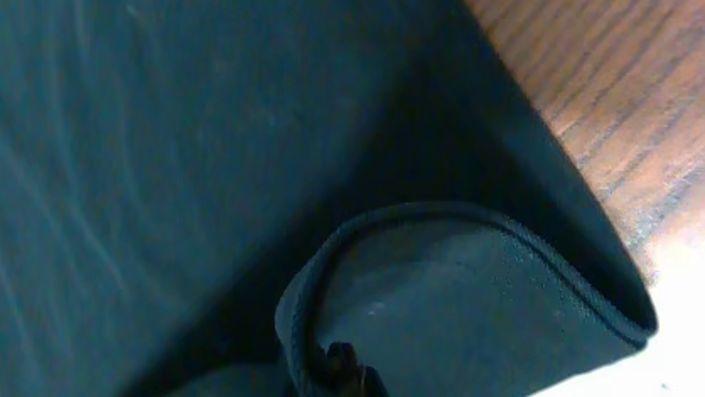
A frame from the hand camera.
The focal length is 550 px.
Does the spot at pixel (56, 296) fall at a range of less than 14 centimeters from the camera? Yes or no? No.
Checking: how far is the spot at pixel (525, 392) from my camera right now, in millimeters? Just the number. 171
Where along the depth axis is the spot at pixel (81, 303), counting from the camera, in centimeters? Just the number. 25.7
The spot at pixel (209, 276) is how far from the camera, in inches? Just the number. 8.6
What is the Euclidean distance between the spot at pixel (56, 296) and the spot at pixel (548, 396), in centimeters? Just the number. 23.0
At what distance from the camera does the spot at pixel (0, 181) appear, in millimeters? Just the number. 269
